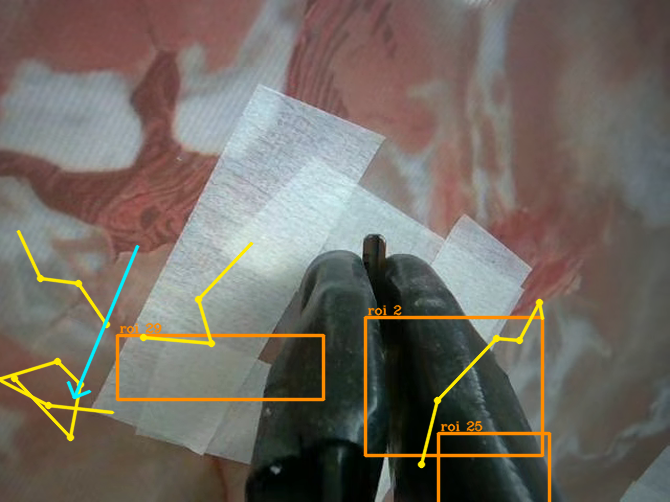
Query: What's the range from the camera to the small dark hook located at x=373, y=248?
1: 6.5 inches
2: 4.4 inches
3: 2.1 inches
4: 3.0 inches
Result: 2: 4.4 inches
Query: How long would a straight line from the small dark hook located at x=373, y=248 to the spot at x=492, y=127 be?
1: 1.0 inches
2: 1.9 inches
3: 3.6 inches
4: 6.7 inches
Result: 2: 1.9 inches
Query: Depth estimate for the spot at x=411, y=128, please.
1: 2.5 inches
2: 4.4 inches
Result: 2: 4.4 inches
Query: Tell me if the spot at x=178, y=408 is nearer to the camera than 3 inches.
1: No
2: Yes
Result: 1: No
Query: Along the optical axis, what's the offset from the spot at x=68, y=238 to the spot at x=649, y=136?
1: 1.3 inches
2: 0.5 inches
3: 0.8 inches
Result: 1: 1.3 inches
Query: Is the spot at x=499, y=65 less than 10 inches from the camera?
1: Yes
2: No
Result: 1: Yes
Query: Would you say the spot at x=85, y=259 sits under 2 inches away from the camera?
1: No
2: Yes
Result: 1: No
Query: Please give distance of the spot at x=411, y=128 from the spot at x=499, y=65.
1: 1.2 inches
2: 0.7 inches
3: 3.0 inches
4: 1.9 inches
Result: 1: 1.2 inches
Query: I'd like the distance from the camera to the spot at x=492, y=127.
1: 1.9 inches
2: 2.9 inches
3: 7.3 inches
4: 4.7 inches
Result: 4: 4.7 inches
